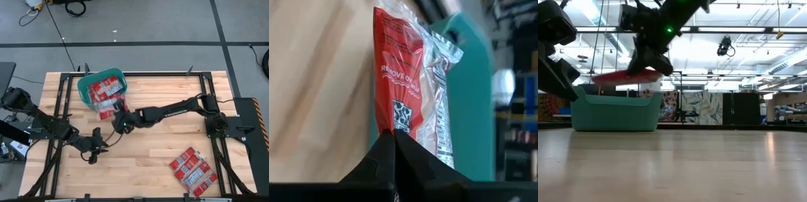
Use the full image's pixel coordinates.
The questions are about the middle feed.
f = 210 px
Query: Tell me which of the point at 435,27 and the basket @ 472,100 sits nearer to the lens.
Result: the point at 435,27
Query: How do the point at 500,56 and the point at 495,94 compare, which is closer to the camera?
Result: the point at 495,94
Query: Camera-wise, the point at 463,22 or the point at 534,57, which is closer?
Result: the point at 463,22
Query: Depth to the point at 297,90, please. In centimetres, please.
Result: roughly 20.3 cm
Query: How far from the camera would you say the point at 349,145 is? In centimetres, please.
Result: roughly 25.9 cm
Query: Give an estimate of the distance between the point at 297,90 and the basket @ 472,100. In centimetres, please.
Result: roughly 28.2 cm
